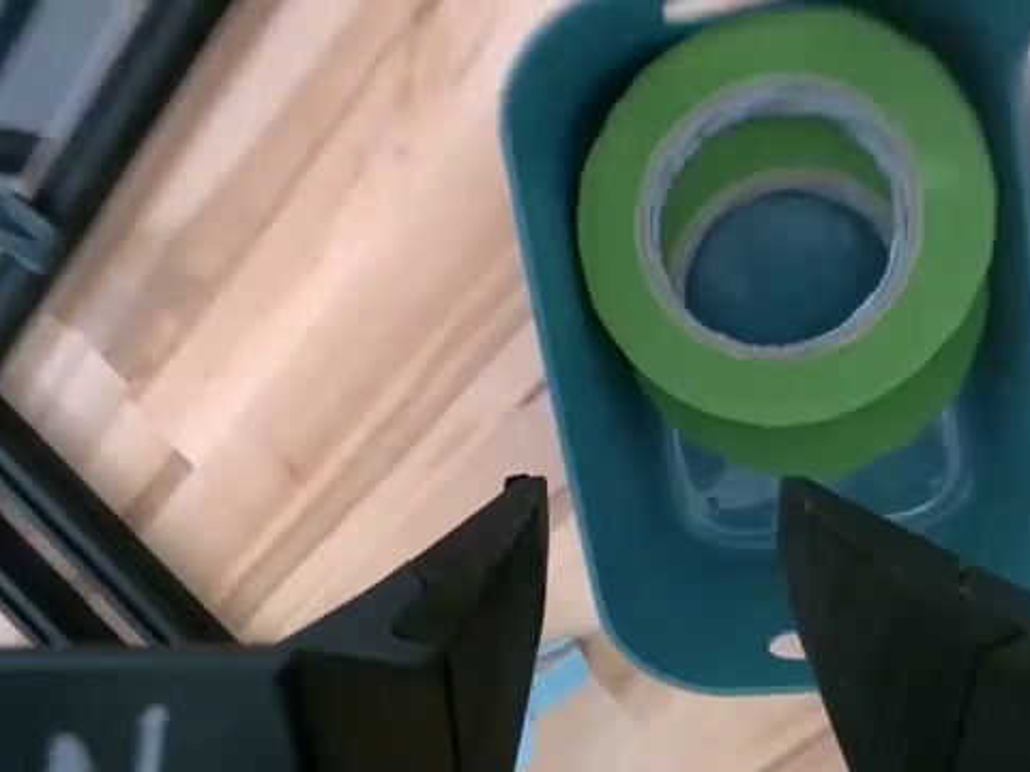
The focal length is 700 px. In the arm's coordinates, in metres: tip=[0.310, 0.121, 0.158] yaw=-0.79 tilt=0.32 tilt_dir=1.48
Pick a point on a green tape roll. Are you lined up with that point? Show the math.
Green tape roll: at (777, 61)
Going straight down, the gripper lands at: (712, 418)
Gap right in the image: about 0.017 m
Gap up in the image: about 0.105 m
Image right, in the arm's axes = (cos(yaw), sin(yaw)) = (cos(-0.79), sin(-0.79)) = (0.704, -0.710)
Image up, in the arm's axes = (-sin(yaw), cos(yaw)) = (0.710, 0.704)
Move = gap right * image right + gap up * image up = 0.017 * (0.704, -0.710) + 0.105 * (0.710, 0.704) = (0.087, 0.062) m
Goal = tip + move = (0.310, 0.121) + (0.087, 0.062) = (0.397, 0.183) m
Distance to move = sqrt(0.087^2 + 0.062^2) = 0.107 m
Lined up (within 0.02 m)? 0.107 >= 0.02, so no
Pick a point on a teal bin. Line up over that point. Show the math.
Teal bin: at (687, 577)
Going straight down, the gripper lands at: (712, 418)
Gap right in the image: about -0.010 m
Gap up in the image: about -0.062 m
Image right, in the arm's axes = (cos(yaw), sin(yaw)) = (cos(-0.79), sin(-0.79)) = (0.704, -0.710)
Image up, in the arm's axes = (-sin(yaw), cos(yaw)) = (0.710, 0.704)
Move = gap right * image right + gap up * image up = -0.010 * (0.704, -0.710) + (-0.062) * (0.710, 0.704) = (-0.051, -0.037) m
Goal = tip + move = (0.310, 0.121) + (-0.051, -0.037) = (0.259, 0.084) m
Distance to move = sqrt((-0.051)^2 + (-0.037)^2) = 0.063 m
Lined up already (within 0.02 m)? 0.063 >= 0.02, so no
